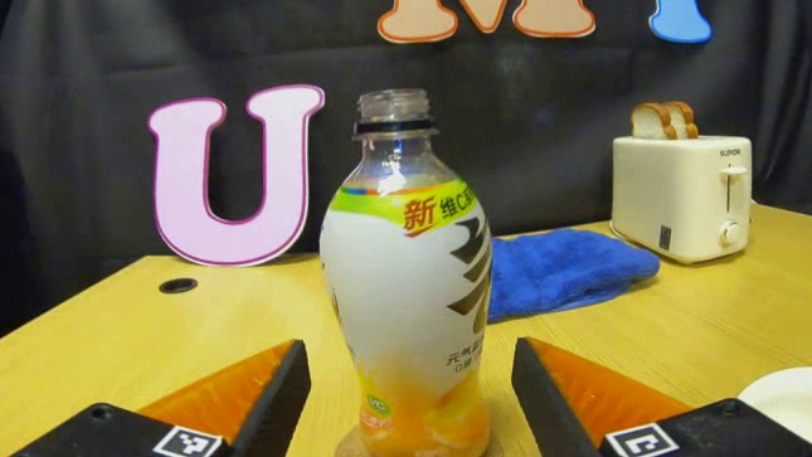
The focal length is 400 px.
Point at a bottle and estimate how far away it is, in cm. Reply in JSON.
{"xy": [404, 242], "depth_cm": 10.9}
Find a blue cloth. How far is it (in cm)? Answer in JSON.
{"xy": [560, 270], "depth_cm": 37.2}
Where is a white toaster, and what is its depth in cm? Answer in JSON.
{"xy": [684, 179], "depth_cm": 37.8}
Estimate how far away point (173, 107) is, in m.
0.542
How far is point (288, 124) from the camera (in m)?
0.563
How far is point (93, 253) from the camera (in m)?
0.523
